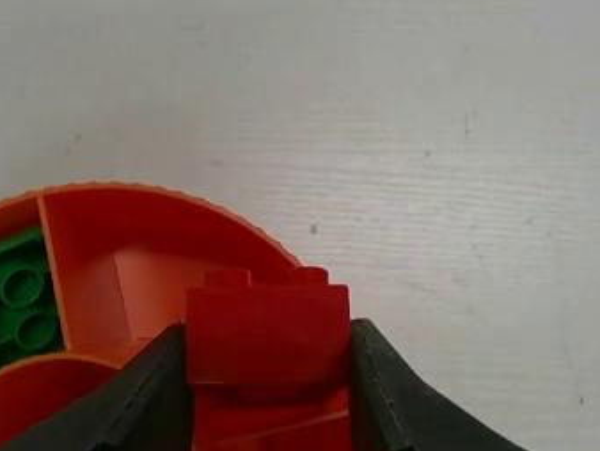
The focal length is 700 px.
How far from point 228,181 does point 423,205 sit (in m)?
0.078

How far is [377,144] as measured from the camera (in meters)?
0.284

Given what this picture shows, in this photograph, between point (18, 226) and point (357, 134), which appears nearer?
point (18, 226)

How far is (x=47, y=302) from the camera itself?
7.54 inches

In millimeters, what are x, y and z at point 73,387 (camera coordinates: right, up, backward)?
(-58, -42, -180)

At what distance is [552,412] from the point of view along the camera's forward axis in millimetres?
270

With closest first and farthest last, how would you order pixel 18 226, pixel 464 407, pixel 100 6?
pixel 18 226 < pixel 464 407 < pixel 100 6

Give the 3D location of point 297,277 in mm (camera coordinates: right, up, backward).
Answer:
(-1, -11, -142)

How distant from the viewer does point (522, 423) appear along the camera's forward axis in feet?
0.885

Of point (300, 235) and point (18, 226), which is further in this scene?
point (300, 235)

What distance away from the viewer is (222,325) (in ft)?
0.437

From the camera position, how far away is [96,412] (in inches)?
3.73

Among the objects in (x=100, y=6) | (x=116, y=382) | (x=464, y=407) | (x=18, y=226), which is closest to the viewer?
(x=116, y=382)

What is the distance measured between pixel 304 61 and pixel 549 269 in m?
0.129

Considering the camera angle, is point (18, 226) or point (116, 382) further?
point (18, 226)

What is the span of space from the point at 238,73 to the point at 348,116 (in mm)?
48

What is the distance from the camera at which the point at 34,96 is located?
11.25 inches

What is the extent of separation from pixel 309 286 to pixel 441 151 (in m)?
0.164

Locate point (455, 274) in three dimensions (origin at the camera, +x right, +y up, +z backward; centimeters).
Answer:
(6.1, -1.9, -27.7)

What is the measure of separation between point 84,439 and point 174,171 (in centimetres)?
20.4

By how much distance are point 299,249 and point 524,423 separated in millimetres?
111

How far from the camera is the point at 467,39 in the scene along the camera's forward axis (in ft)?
0.954

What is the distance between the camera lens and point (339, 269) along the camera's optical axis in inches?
10.92
